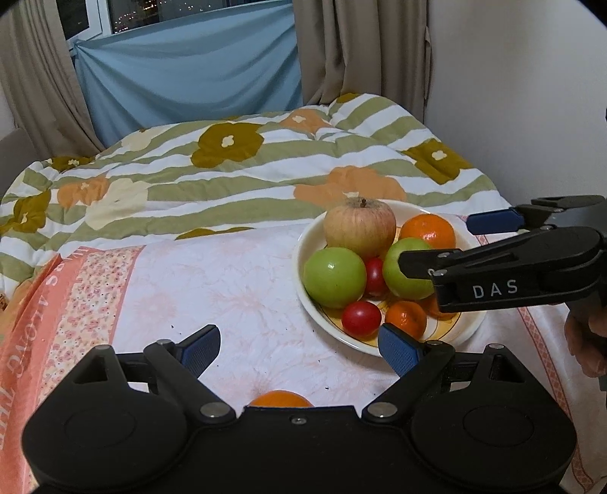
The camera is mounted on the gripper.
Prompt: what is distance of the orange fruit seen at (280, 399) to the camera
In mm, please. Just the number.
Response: 173

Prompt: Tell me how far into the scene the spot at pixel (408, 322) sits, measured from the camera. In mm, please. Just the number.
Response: 213

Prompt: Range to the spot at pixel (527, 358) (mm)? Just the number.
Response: 207

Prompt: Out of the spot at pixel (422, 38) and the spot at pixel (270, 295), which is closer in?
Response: spot at pixel (270, 295)

